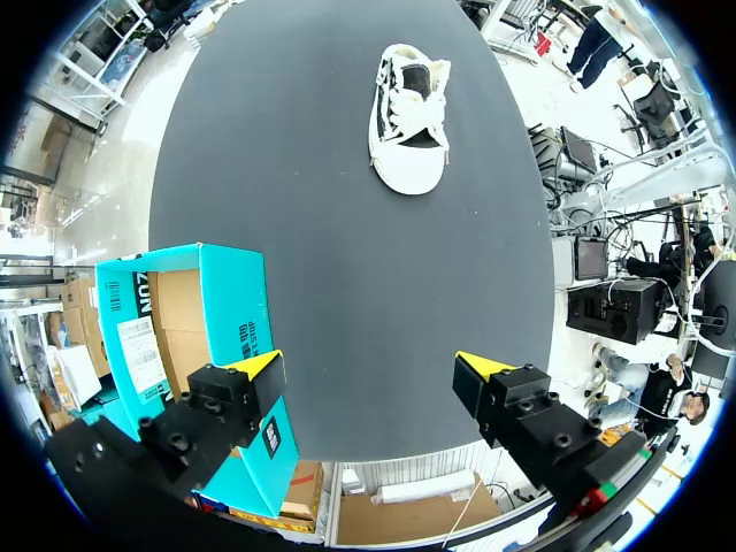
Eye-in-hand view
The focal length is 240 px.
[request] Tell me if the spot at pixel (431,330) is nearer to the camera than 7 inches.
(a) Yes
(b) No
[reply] b
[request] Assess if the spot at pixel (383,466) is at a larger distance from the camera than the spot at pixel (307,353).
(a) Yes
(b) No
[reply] a
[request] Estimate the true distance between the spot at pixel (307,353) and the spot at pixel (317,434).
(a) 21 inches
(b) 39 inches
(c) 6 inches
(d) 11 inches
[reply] c
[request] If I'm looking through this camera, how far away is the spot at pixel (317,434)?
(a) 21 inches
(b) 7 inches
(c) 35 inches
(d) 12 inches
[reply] d
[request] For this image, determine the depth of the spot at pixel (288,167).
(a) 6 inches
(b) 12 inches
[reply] b
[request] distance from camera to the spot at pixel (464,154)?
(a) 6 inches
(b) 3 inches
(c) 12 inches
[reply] c
